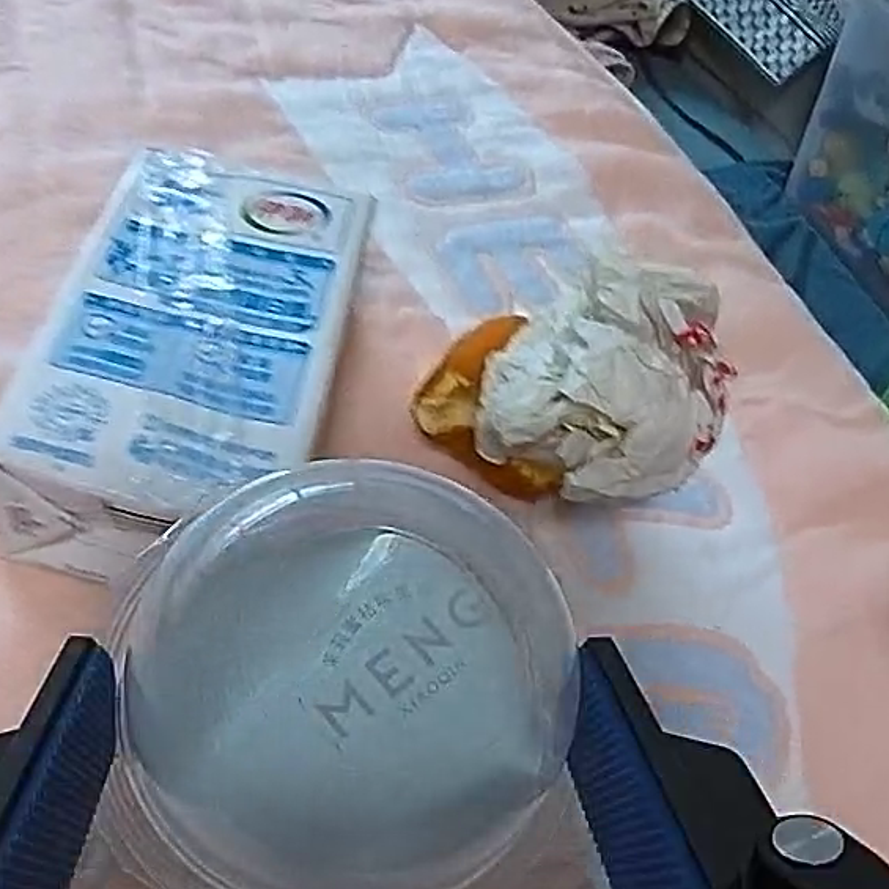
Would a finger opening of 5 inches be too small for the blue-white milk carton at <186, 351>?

No

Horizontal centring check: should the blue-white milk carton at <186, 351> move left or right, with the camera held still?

right

